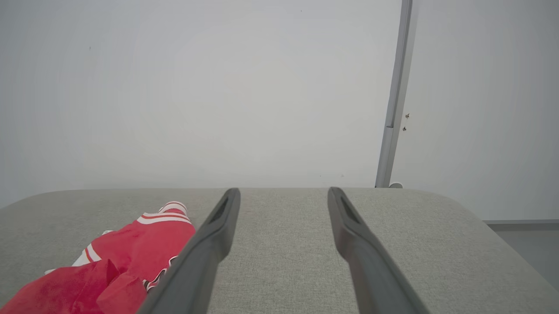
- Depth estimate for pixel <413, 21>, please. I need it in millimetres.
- 536 mm
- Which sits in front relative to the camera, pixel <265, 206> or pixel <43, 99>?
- pixel <265, 206>
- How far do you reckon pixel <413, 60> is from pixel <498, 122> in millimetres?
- 325 mm
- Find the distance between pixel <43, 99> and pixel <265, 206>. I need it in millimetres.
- 726 mm
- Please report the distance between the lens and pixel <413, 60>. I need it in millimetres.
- 573 mm
